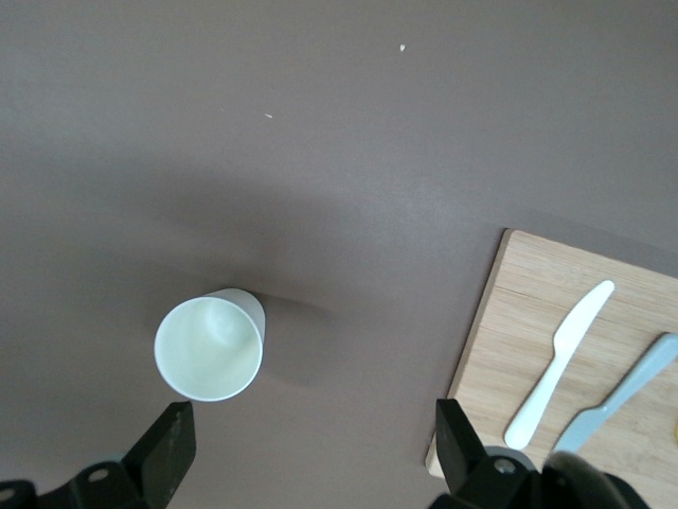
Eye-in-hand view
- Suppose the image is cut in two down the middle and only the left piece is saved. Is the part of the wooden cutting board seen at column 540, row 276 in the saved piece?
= no
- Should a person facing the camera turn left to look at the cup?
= no
